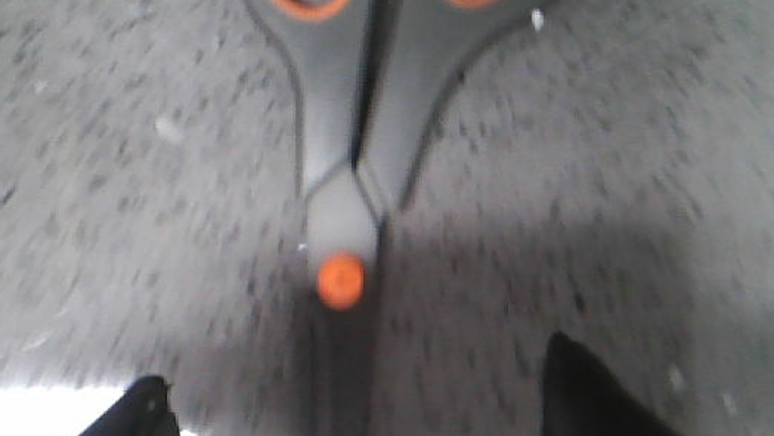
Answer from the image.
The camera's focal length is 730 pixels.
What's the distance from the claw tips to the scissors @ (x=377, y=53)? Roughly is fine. 0.08 m
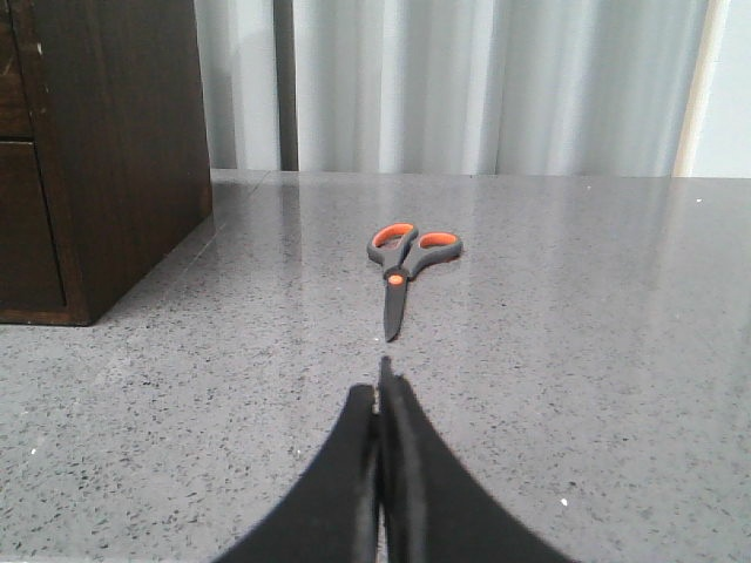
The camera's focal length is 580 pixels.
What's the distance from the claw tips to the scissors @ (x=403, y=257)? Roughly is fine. 0.35 m
